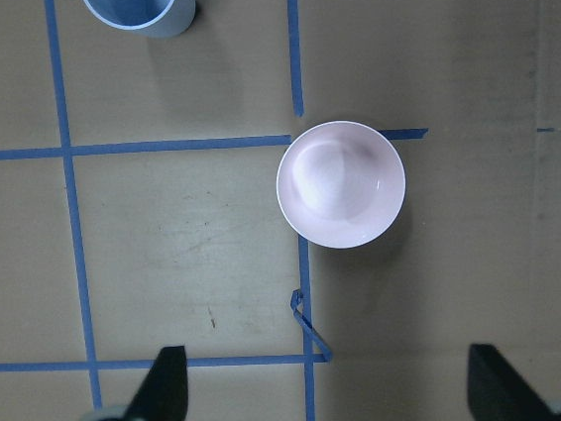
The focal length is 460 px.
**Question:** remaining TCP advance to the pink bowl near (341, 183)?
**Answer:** Approximately 12.3 inches.

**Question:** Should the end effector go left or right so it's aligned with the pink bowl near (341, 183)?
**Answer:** Right.

